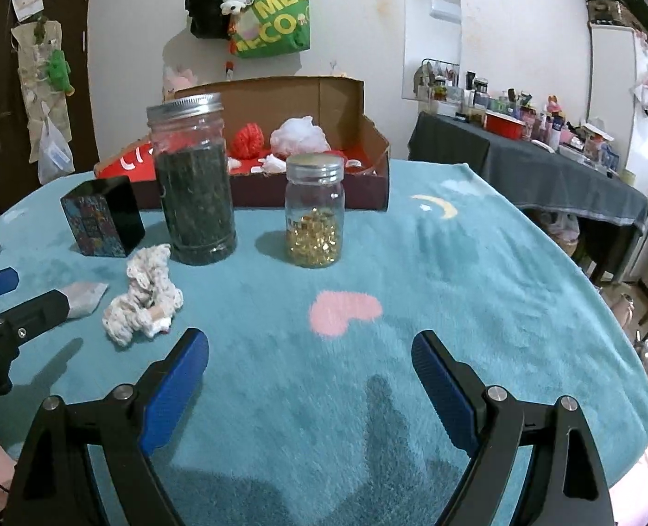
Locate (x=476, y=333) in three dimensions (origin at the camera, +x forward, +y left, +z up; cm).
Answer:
(16.1, -9.8, -4.5)

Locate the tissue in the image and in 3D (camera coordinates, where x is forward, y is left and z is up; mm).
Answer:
[85, 297], at (154, 172, -27)

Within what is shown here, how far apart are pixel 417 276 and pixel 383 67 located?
1.284m

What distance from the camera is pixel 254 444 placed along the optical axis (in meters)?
0.106

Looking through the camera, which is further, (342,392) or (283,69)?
(283,69)

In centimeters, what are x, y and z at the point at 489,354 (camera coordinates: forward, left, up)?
(14.7, -10.1, -5.6)

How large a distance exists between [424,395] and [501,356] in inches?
2.38

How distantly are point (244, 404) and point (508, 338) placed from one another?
0.163m

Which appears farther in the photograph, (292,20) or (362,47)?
(362,47)

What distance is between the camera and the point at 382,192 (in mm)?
285

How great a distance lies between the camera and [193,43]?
977mm

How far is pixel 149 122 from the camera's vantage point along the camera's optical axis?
0.494ft

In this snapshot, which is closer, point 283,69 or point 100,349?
point 100,349

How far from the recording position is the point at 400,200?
33.0 centimetres

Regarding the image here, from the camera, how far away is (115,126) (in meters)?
1.188

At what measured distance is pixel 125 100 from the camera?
1.109m

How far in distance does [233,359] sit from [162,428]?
82 millimetres

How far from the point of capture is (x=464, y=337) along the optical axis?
15.9cm

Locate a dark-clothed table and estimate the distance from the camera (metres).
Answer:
(528, 164), 0.672 metres
